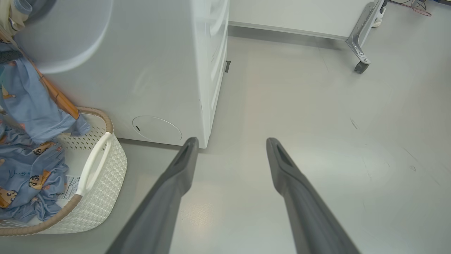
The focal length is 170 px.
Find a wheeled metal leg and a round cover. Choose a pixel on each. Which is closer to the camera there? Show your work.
Wheeled metal leg: at (361, 42), depth ~ 78.9 cm
Round cover: at (157, 128), depth ~ 37.2 cm
Comparison: 37.2 < 78.9
Closer to the camera: round cover
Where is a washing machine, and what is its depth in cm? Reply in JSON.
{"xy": [159, 71], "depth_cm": 25.5}
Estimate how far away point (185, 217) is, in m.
0.357
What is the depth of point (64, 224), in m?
0.246
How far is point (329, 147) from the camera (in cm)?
48.7
